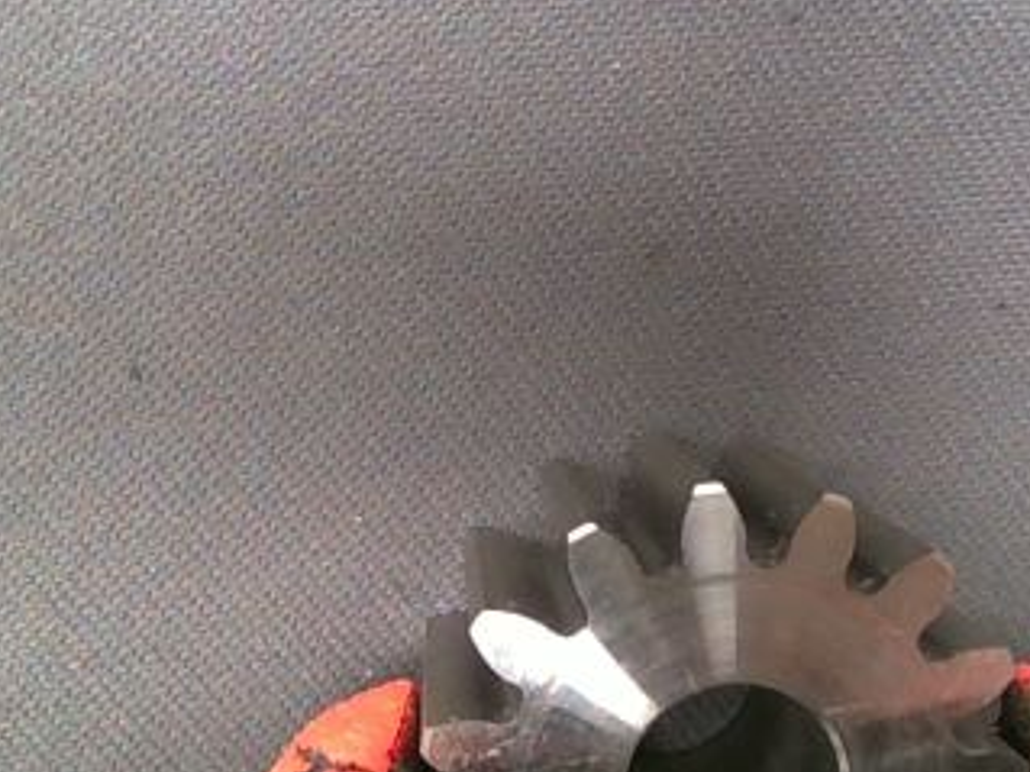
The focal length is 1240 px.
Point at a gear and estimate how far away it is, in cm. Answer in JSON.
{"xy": [699, 734], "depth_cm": 9.4}
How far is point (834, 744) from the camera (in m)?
0.081
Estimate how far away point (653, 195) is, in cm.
9.7
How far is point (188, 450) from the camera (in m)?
0.096
